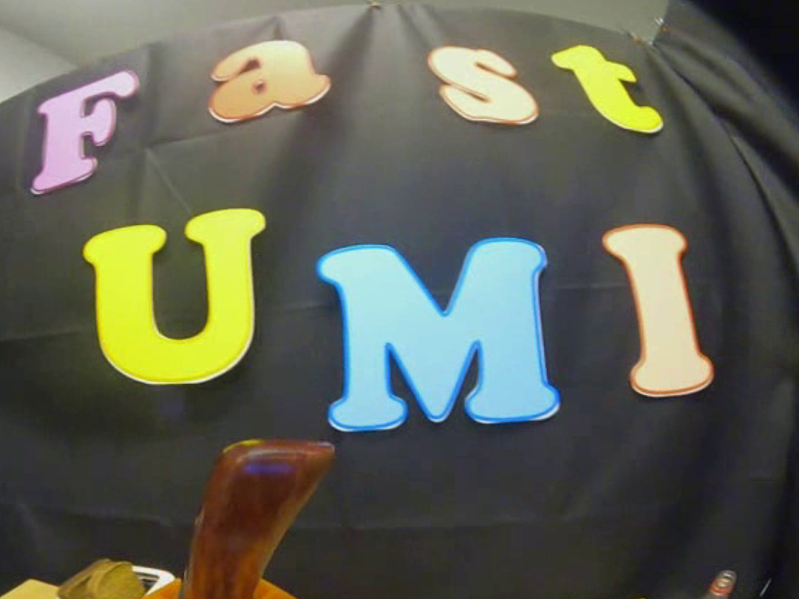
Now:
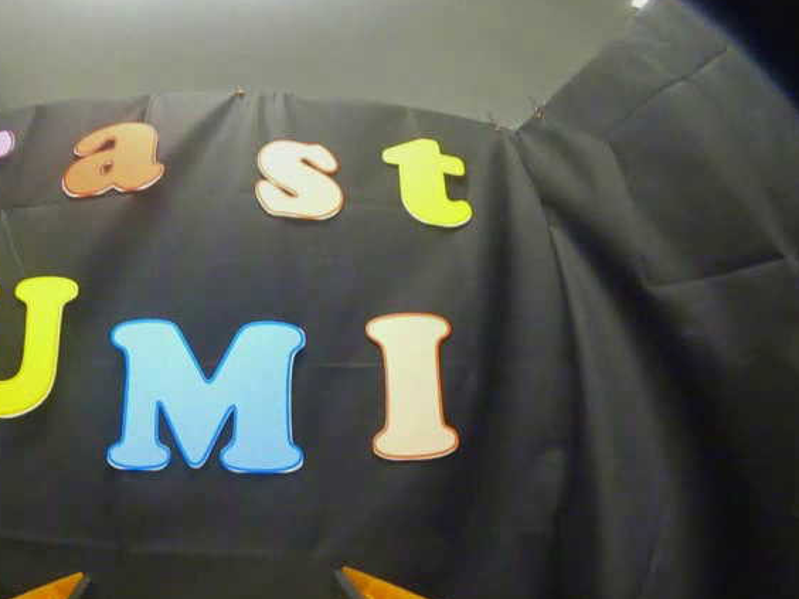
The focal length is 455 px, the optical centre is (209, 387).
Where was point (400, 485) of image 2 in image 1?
[656, 427]
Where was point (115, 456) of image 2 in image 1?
[339, 416]
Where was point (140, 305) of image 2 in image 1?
[341, 232]
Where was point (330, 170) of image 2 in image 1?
[510, 74]
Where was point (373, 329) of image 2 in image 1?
[611, 243]
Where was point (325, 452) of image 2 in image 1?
[579, 392]
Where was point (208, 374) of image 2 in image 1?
[443, 305]
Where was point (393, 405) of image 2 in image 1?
[646, 331]
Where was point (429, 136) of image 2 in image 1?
[586, 43]
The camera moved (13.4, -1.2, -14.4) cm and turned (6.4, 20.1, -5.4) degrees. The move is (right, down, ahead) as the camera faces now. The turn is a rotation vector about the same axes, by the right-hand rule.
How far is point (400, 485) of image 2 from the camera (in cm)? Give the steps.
Match in image 1: (656, 427)
Lens distortion: too large to triangulate
Depth: about 79.3 cm
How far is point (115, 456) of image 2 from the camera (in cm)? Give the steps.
Match in image 1: (339, 416)
Lens distortion: too large to triangulate
Depth: about 85.8 cm
